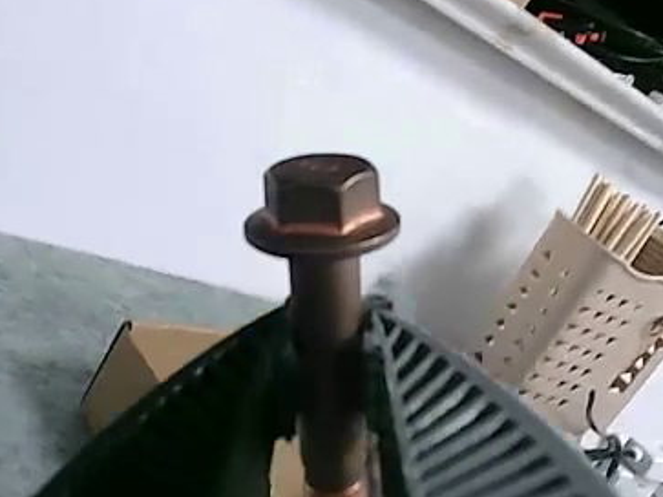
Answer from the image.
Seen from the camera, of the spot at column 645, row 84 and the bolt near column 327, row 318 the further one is the spot at column 645, row 84.
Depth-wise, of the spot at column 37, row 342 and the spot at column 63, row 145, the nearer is the spot at column 37, row 342.
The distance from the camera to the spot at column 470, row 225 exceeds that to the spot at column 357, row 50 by 13.6cm.
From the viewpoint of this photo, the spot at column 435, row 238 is 65.5cm away.
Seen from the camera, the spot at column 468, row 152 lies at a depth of 62.5cm.
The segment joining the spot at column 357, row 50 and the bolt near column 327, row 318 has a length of 43.3cm.
